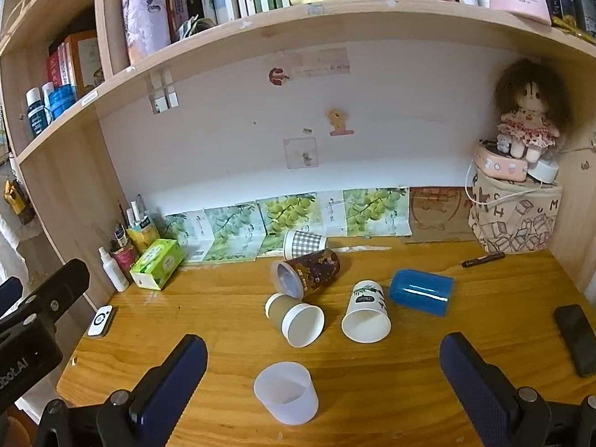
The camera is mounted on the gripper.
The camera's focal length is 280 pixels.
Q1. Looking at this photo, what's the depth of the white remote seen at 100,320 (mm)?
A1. 495 millimetres

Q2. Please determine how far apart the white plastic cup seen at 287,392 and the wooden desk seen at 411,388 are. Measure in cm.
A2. 17.0 centimetres

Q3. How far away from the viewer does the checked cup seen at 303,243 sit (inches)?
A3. 22.2 inches

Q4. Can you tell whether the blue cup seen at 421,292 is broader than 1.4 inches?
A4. Yep

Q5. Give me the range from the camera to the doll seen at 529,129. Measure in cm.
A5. 39.1 centimetres

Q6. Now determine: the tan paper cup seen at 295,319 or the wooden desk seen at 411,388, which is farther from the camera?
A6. The tan paper cup

